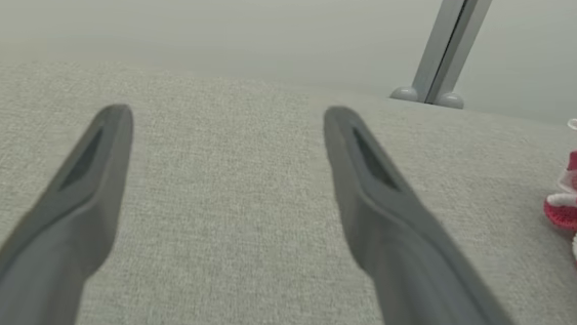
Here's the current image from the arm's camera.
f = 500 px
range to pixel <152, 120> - 34.9 cm
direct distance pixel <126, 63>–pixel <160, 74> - 3.5 cm
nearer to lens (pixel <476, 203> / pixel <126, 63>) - pixel <476, 203>
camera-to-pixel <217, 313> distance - 23.5 cm
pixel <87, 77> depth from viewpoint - 38.7 cm
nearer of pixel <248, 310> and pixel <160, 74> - pixel <248, 310>
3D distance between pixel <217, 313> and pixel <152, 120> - 16.2 cm
